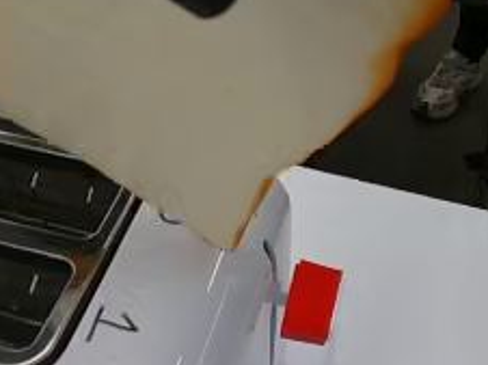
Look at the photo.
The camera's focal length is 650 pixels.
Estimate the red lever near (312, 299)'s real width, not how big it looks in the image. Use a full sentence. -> To fit around the red lever near (312, 299), the fingers should spread 1.9 centimetres.
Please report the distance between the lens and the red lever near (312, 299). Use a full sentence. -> The camera is separated from the red lever near (312, 299) by 26.5 centimetres.
